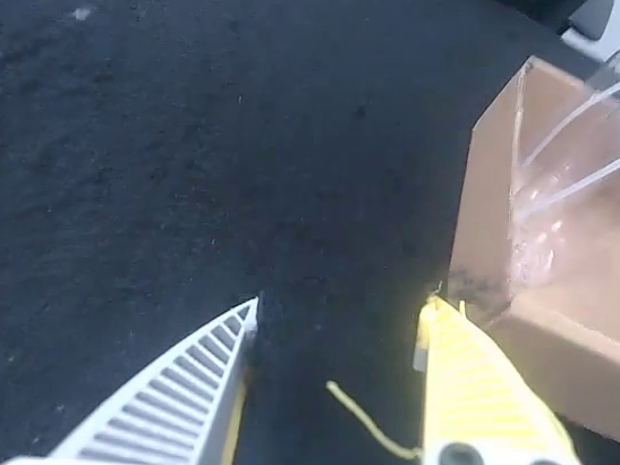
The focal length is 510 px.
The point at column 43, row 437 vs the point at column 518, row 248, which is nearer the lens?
The point at column 43, row 437

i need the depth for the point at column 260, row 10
Roughly 0.271 metres

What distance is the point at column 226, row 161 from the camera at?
Roughly 0.218 metres

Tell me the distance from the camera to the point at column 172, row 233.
Roughly 0.195 metres

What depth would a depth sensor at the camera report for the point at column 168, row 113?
Roughly 0.220 metres

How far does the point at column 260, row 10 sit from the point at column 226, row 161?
Roughly 0.103 metres

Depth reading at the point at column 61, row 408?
Roughly 0.157 metres

